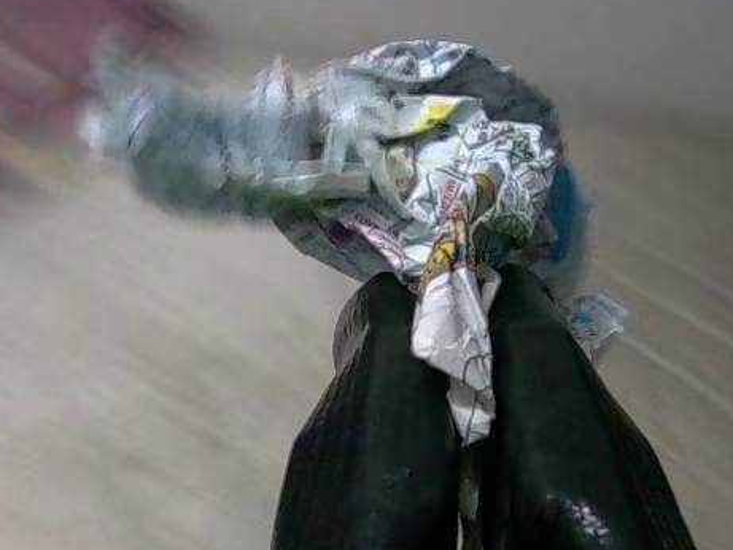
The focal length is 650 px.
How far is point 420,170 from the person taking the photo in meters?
0.100

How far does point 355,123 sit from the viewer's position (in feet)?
0.334

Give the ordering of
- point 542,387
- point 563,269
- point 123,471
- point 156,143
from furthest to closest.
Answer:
point 123,471, point 563,269, point 156,143, point 542,387

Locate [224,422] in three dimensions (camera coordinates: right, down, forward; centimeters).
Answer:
(-11.3, 11.8, 52.5)

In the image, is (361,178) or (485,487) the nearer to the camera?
(485,487)

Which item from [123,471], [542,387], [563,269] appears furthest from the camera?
[123,471]

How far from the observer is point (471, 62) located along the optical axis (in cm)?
11.3

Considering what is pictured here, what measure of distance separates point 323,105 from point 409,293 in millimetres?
37

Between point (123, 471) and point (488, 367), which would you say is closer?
point (488, 367)

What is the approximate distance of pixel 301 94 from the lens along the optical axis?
104 millimetres

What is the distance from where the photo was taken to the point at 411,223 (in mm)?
96

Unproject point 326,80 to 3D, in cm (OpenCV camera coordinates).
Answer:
(-0.7, -3.2, 10.7)

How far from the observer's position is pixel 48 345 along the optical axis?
23.19 inches

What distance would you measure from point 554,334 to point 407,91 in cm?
5.7

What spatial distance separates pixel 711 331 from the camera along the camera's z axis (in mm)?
653

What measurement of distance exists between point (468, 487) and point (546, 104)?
0.243ft

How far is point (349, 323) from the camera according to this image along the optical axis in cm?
8.7

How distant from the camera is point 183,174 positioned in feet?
0.307

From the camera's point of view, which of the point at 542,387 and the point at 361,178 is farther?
the point at 361,178

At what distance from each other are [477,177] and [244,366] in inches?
19.87

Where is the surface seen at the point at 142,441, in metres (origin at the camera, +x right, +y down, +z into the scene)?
(-0.171, 0.127, 0.505)

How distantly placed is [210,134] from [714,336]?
67.5 cm
